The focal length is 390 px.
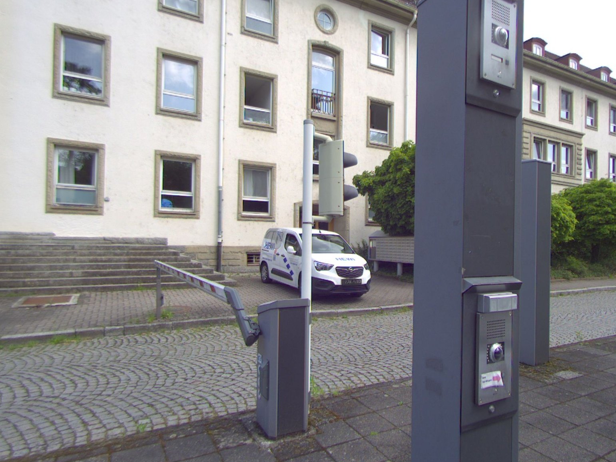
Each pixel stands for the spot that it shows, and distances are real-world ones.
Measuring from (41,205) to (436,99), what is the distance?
14490mm

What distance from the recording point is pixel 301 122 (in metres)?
3.00

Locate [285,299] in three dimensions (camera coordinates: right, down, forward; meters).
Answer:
(-0.55, 1.64, 9.80)

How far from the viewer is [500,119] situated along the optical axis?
1.30 metres

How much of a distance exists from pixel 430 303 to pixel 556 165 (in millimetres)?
19655

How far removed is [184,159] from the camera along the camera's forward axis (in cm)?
1487

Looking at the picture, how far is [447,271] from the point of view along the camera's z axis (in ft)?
47.6

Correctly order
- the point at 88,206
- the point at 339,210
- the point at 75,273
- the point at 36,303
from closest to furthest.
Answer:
the point at 339,210 → the point at 36,303 → the point at 75,273 → the point at 88,206

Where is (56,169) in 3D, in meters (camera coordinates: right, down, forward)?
(-8.26, -1.94, 13.64)

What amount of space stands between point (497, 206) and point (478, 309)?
28.9 ft

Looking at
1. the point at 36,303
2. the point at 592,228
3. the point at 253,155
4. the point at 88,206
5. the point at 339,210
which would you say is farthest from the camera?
the point at 592,228

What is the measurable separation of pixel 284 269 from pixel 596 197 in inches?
612

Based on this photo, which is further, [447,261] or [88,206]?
[447,261]

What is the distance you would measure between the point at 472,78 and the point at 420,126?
209 mm

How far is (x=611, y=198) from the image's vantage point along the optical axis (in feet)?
56.1

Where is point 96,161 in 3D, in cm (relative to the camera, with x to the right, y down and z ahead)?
(-691, -219, 1345)

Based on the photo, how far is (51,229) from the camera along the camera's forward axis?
12951 millimetres

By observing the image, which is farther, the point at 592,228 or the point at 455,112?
the point at 592,228

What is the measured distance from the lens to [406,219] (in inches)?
53.5

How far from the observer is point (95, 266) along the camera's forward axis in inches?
435

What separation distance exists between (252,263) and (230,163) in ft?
12.4

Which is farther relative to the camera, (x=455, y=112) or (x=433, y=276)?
(x=433, y=276)

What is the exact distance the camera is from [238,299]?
372 inches
